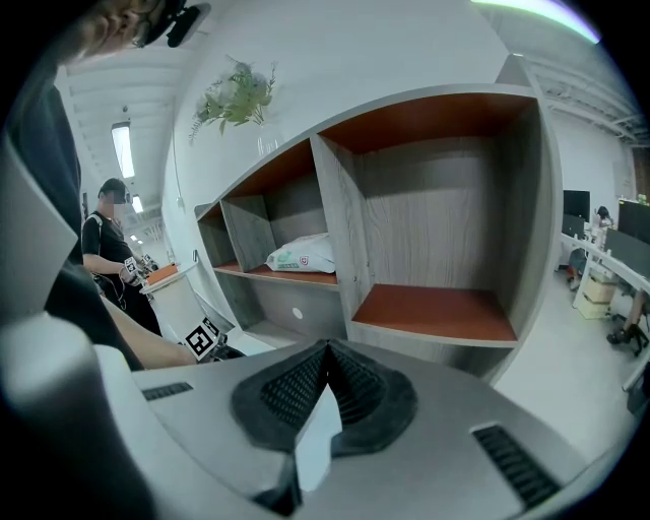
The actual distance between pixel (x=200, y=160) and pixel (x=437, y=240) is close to 1112 millimeters.
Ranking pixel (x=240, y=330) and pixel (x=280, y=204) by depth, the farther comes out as pixel (x=240, y=330).
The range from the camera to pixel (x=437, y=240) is 237 millimeters.
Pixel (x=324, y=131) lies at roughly 152 millimeters from the camera.
